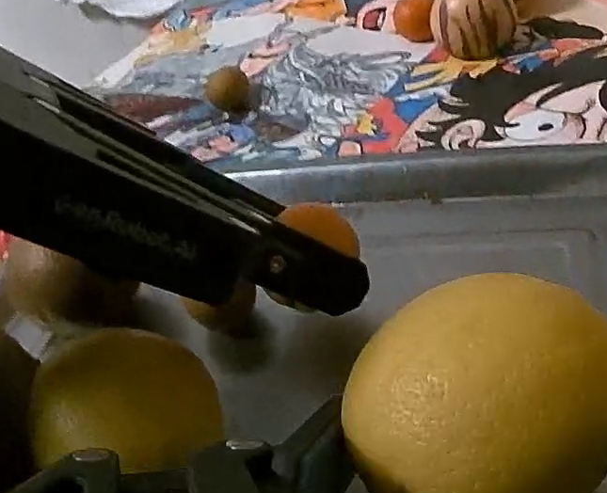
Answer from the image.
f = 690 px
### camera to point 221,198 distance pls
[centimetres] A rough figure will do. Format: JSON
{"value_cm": 18}

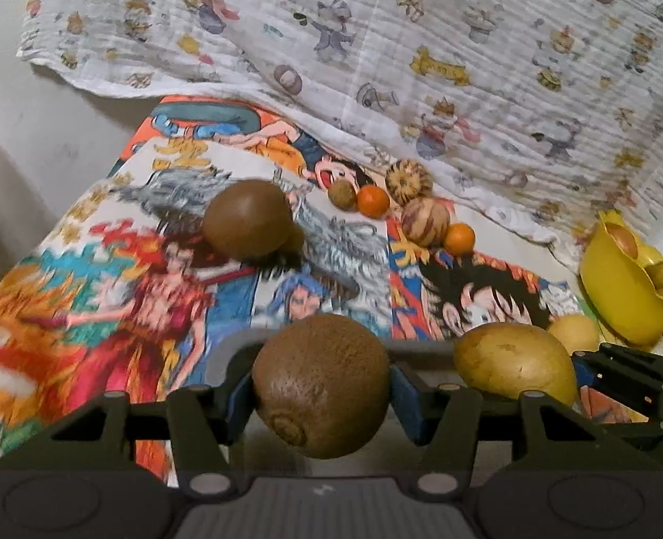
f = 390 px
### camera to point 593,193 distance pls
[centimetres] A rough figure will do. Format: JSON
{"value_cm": 46}

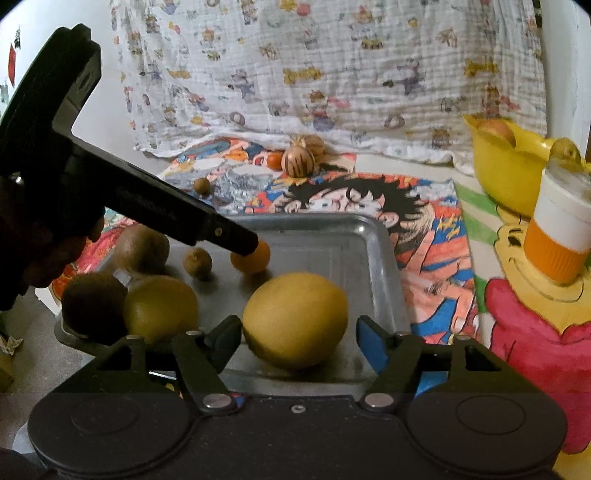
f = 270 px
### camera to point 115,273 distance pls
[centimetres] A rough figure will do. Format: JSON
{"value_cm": 25}

